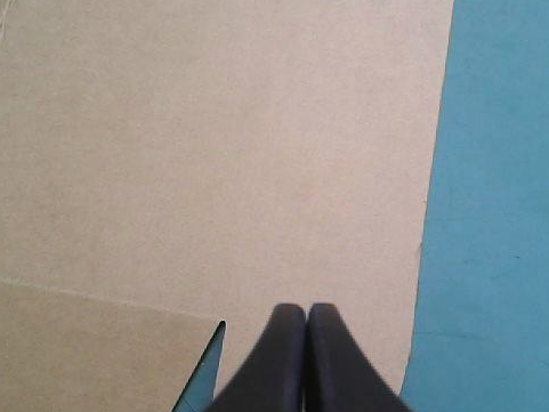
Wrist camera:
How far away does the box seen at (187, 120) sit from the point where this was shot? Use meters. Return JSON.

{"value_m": 0.344}

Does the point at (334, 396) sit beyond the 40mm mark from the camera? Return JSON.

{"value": true}

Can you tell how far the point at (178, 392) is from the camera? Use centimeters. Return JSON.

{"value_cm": 30.1}

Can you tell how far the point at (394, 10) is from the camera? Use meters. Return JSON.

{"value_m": 0.359}

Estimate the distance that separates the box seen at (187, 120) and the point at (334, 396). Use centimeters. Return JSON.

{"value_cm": 28.0}

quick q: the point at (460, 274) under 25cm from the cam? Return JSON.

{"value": false}

